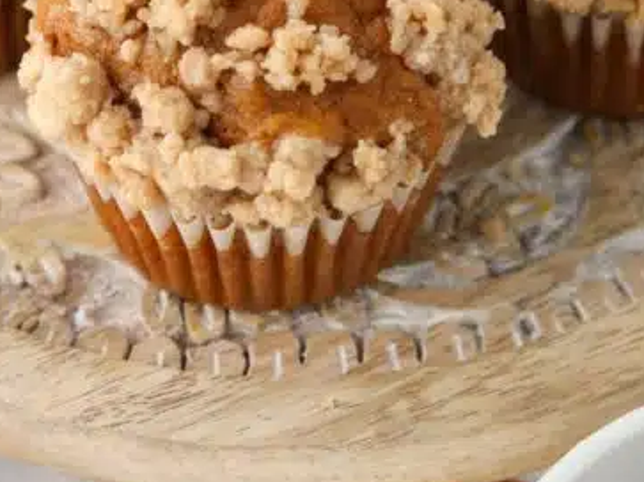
### What is the true 3D distance from the pumpkin streusel muffin at column 261, row 71 to the white paper muffin liner at column 267, row 247 (centimeters)? Tell me briefly.
approx 2.7 cm

### Along the viewing direction, how far away is the white paper muffin liner at column 267, row 247 (centimeters)? Tell me briefly.
That's 48.4 cm.

